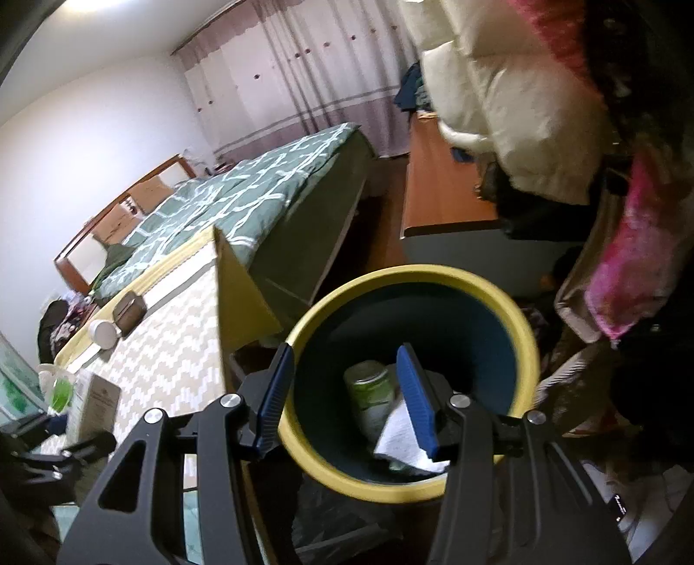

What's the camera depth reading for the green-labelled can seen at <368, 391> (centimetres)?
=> 31.1
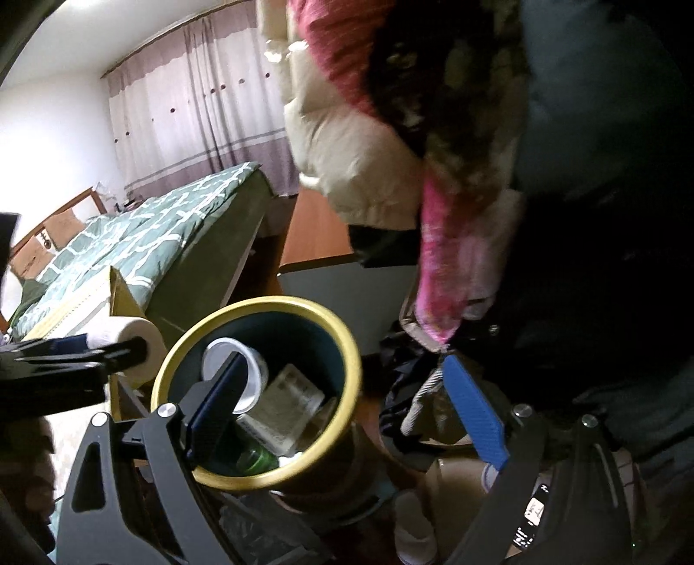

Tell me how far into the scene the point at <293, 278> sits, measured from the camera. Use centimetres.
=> 64.6
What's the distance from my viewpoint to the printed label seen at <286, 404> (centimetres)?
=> 32.3
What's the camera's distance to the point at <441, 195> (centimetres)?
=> 15.7
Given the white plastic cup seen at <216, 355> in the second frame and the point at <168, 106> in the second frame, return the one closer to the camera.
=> white plastic cup seen at <216, 355> in the second frame
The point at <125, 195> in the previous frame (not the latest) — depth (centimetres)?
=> 192.2
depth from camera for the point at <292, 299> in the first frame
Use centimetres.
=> 85.9
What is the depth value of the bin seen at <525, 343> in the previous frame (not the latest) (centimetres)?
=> 17.8
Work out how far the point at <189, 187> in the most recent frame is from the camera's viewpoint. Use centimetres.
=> 179.2
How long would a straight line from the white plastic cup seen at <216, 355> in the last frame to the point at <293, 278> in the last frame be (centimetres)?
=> 35.9
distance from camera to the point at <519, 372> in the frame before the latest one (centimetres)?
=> 17.6
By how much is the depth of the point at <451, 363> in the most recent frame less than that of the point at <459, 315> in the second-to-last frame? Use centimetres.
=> 17.5
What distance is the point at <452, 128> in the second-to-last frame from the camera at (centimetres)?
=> 27.3
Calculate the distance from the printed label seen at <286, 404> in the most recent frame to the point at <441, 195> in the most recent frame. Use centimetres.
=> 30.6
